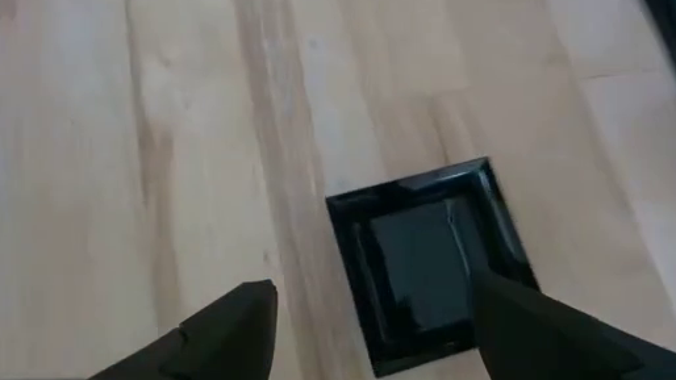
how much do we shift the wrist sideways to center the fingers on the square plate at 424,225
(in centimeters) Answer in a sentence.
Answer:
The lateral shift required before the jaws line up with the square plate at 424,225 is 2.3 cm right.
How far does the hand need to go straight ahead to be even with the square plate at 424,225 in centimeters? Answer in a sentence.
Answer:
The approach depth from the fingertips to the square plate at 424,225 is about 4.5 cm.
